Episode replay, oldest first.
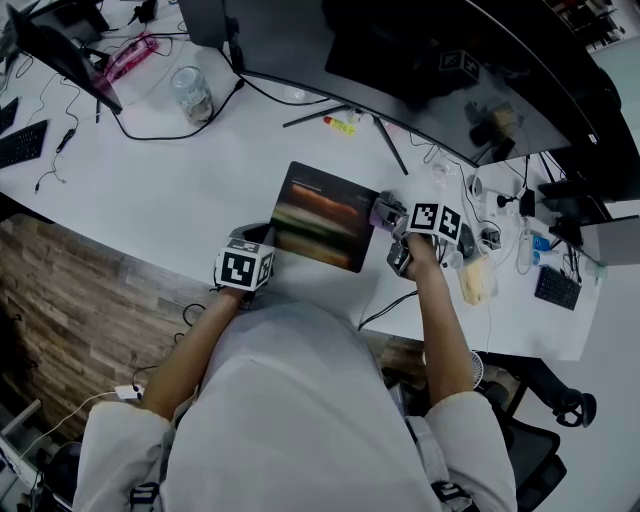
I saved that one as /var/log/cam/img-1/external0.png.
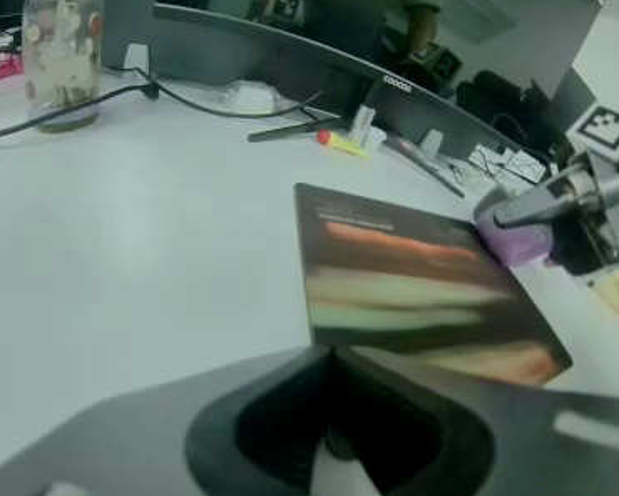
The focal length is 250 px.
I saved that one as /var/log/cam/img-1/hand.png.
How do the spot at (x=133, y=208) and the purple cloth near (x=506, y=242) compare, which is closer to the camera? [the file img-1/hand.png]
the spot at (x=133, y=208)
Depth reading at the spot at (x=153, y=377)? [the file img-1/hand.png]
about 90 millimetres
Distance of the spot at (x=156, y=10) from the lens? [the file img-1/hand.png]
about 183 millimetres
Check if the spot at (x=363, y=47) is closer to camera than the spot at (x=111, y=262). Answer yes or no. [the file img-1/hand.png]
no
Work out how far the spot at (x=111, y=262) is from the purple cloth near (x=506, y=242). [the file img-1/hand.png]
about 335 millimetres
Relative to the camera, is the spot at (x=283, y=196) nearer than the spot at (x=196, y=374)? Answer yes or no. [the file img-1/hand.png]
no
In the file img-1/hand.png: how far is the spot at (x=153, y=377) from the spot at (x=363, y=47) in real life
about 357 millimetres
